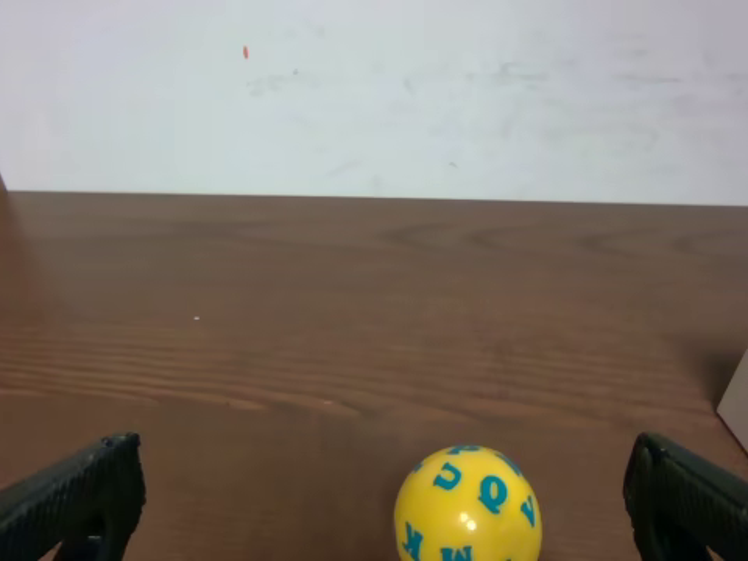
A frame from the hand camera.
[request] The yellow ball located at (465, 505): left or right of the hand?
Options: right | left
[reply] right
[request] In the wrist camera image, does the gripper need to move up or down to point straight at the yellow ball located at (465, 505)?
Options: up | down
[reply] down
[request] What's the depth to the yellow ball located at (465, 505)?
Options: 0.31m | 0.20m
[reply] 0.20m
